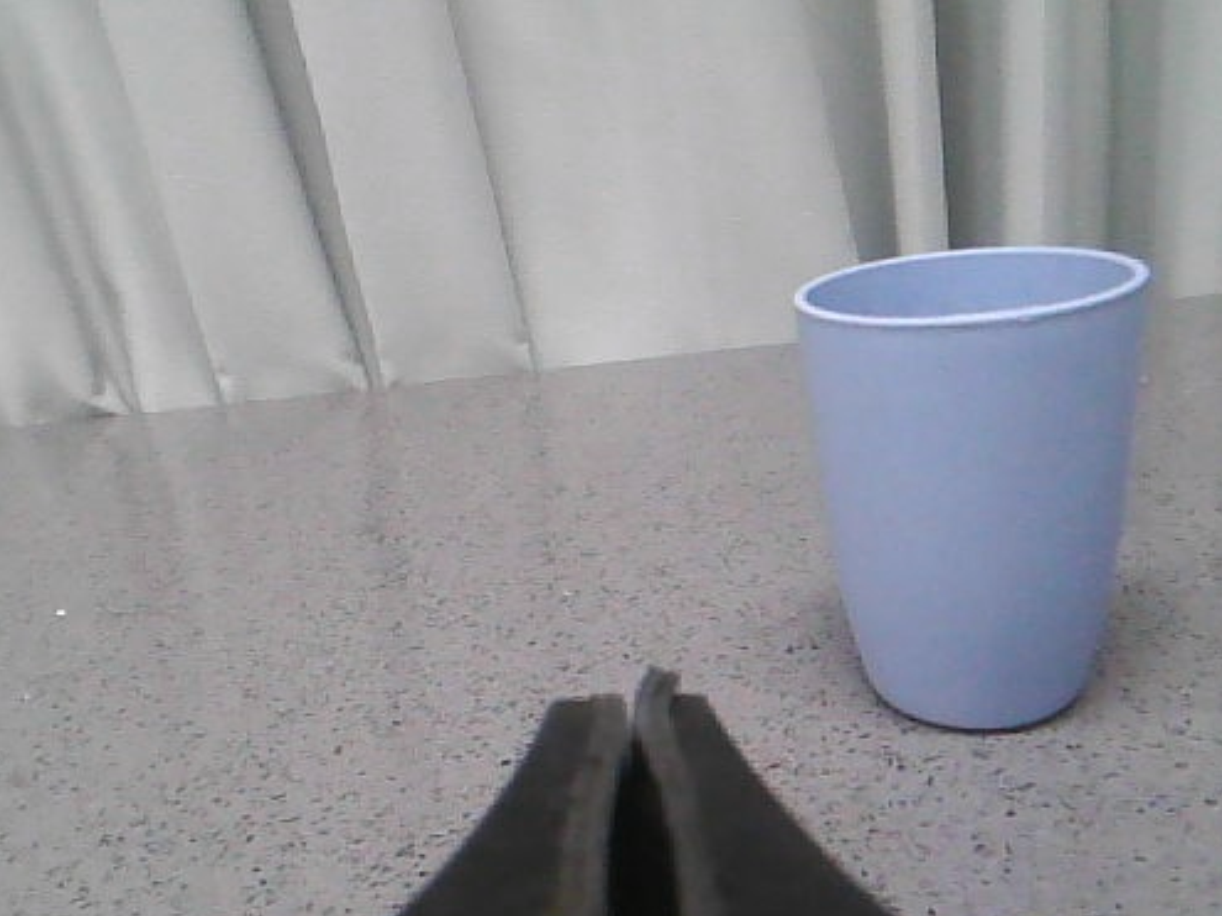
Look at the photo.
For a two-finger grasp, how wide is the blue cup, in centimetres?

7 cm.

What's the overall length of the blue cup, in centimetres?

12 cm.

